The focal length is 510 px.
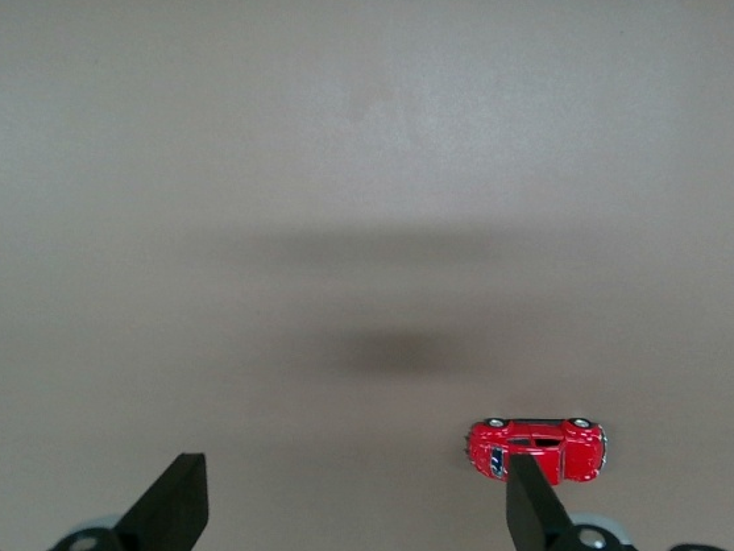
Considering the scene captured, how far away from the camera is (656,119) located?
33.9 centimetres

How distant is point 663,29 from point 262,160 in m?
0.291

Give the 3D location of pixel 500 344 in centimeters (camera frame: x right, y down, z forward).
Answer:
(10.2, 5.3, 38.7)

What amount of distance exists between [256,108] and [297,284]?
13.2 centimetres

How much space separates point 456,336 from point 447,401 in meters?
0.054

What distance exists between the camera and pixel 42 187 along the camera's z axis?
1.309ft

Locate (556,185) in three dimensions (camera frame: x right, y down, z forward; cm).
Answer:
(13.5, -6.4, 35.6)

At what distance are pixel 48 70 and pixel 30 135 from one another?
0.050 m

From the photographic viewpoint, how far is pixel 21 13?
1.239 ft

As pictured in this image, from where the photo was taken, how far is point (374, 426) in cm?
41.3

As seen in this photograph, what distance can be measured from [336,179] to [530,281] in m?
0.161

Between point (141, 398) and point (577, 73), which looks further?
point (141, 398)

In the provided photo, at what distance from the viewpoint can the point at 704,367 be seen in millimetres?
369

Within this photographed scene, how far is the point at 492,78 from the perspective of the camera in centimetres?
34.9

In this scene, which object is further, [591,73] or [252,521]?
[252,521]

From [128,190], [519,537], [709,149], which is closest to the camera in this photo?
[519,537]

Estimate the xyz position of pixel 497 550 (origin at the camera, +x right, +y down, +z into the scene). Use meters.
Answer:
(0.109, 0.230, 0.421)

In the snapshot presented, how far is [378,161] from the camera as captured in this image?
0.368 m

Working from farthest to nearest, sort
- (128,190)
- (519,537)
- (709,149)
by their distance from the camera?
1. (128,190)
2. (709,149)
3. (519,537)

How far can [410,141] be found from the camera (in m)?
0.363

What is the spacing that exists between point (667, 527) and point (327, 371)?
0.988 feet

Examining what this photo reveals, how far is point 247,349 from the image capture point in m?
0.409

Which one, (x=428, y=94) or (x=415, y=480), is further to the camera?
(x=415, y=480)
